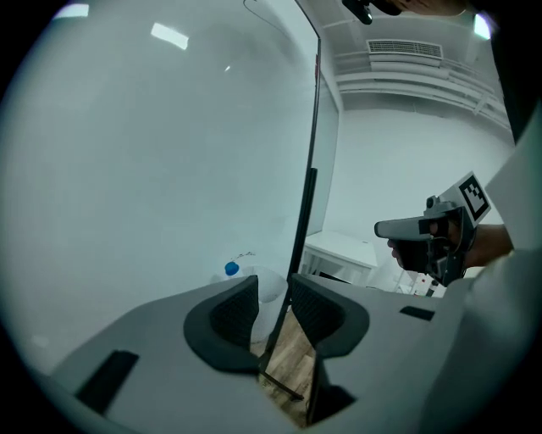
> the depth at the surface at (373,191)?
1329 mm
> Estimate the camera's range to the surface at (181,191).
100 mm
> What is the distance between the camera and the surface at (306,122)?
247 mm
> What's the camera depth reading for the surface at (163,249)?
94 mm
